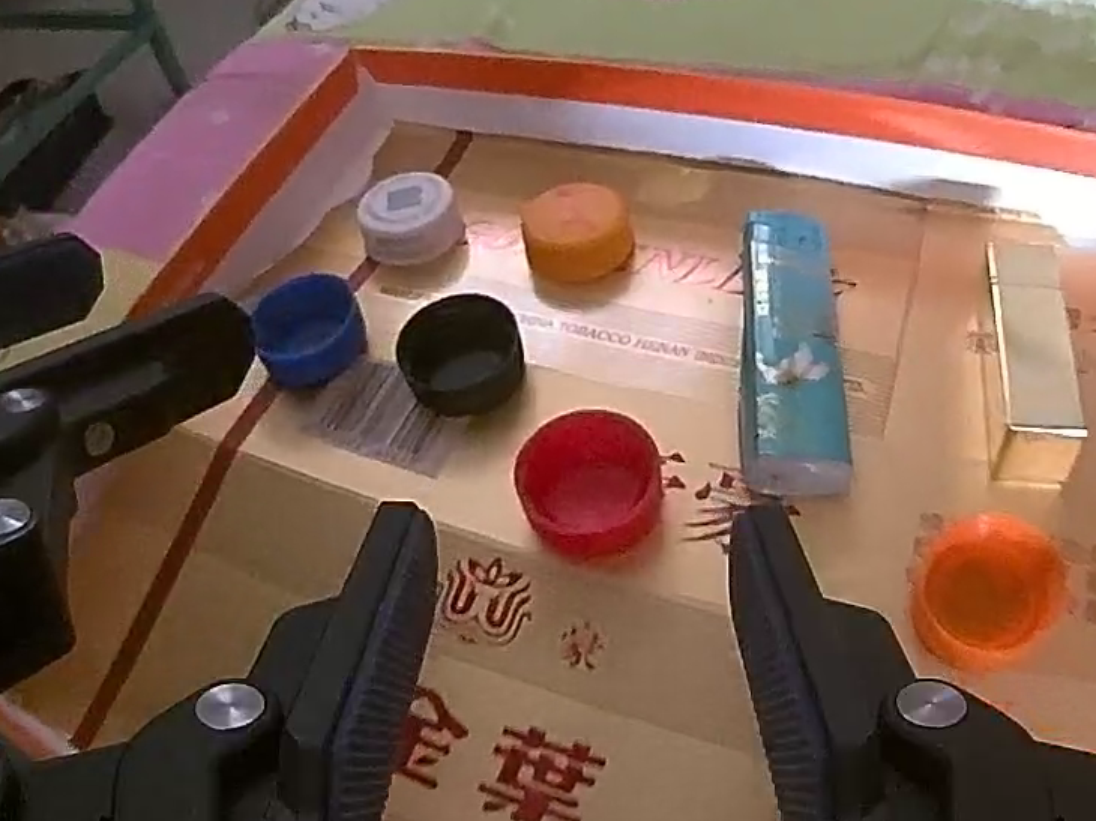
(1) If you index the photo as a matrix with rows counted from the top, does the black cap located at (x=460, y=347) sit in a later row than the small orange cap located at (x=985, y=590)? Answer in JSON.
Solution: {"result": "no"}
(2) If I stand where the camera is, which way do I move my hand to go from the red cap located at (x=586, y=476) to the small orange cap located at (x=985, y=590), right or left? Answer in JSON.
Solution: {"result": "right"}
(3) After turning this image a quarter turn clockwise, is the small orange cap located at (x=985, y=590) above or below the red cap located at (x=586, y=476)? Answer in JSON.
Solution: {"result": "below"}
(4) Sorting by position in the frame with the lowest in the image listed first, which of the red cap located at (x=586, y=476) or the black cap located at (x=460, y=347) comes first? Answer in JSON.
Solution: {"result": "the red cap"}
